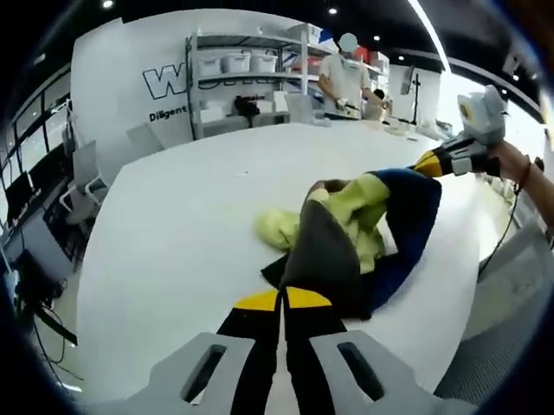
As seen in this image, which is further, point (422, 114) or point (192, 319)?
point (422, 114)

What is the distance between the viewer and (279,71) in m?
2.428

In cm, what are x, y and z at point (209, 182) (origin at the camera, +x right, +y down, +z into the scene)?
(-18.9, -6.5, 46.2)

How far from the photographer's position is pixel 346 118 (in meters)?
1.435

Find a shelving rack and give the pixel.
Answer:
(239,78)

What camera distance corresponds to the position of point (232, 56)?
58.55 inches

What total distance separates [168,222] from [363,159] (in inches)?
24.73

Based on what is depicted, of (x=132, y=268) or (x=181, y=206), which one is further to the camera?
(x=181, y=206)

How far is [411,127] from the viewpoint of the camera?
55.07 inches

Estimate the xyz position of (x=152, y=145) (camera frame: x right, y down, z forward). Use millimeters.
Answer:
(-1363, -657, 1525)

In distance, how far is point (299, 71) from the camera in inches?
87.81

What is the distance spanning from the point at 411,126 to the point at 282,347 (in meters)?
2.080

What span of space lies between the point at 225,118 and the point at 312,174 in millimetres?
1811

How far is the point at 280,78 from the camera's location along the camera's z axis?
8.012 feet

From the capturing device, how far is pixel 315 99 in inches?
121.86

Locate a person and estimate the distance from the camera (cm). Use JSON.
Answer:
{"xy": [344, 76], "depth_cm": 127.7}

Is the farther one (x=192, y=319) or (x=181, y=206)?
(x=181, y=206)

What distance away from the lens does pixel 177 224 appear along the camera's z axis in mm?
323

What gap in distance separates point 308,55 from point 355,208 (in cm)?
346.7

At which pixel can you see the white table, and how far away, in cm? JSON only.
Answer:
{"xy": [173, 252], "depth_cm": 26.5}

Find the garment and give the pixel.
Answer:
(345, 239)

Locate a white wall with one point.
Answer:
(120, 78)
